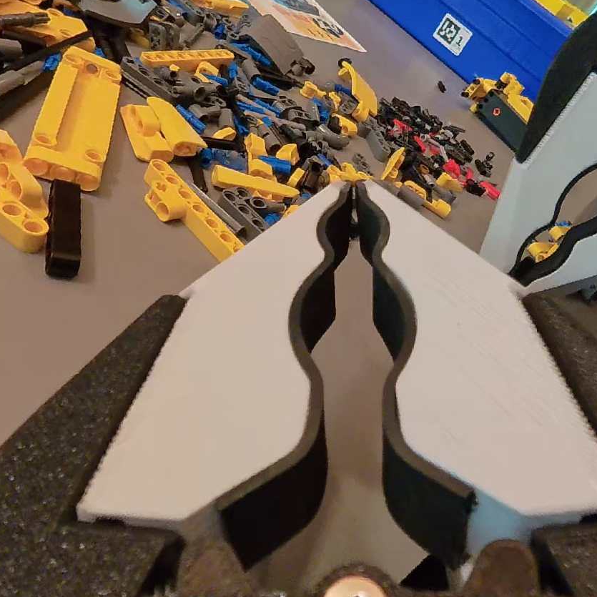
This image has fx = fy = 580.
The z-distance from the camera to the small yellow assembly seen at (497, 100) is 52.4 centimetres.
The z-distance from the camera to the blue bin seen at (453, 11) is 61.1 centimetres.
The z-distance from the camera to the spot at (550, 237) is 40.0 centimetres.
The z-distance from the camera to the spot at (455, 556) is 7.5 centimetres.
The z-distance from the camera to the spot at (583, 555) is 6.0 centimetres.
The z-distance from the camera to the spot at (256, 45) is 35.7 centimetres.
